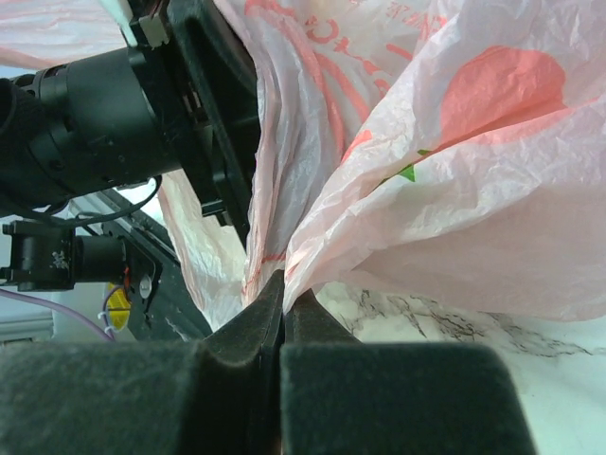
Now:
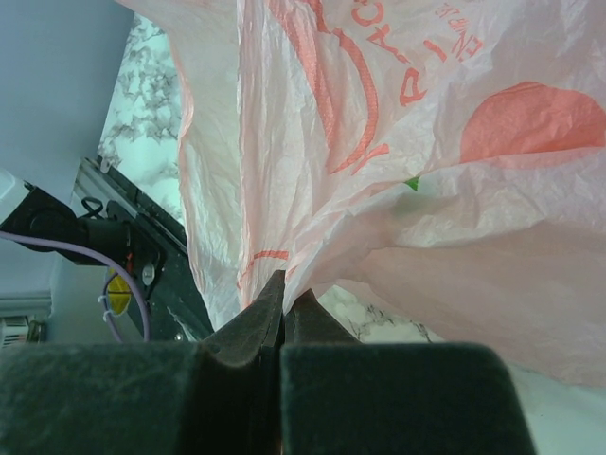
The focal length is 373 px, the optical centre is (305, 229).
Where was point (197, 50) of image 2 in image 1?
hidden
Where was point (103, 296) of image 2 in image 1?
[103, 312]
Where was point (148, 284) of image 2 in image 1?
[145, 297]
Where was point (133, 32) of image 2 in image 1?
hidden
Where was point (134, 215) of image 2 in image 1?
[129, 230]
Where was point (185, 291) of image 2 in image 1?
[182, 301]
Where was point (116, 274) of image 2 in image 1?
[116, 288]
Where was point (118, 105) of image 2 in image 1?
hidden
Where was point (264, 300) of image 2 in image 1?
on the gripper
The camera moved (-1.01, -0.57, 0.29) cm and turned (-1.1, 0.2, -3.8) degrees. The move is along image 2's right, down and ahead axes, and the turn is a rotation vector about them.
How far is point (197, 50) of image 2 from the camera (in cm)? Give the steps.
Same point in image 1: hidden, so can't triangulate
Depth ≈ 26.9 cm
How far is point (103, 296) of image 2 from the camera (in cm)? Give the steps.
Same point in image 1: (103, 312)
Lens distortion: small
Corrected for the turn = (103, 312) rotated by (1.1, -0.2, 3.8) degrees = (97, 291)
Disparity in x = 97 - 103 = -6 px, too small to triangulate
Depth ≈ 54.9 cm
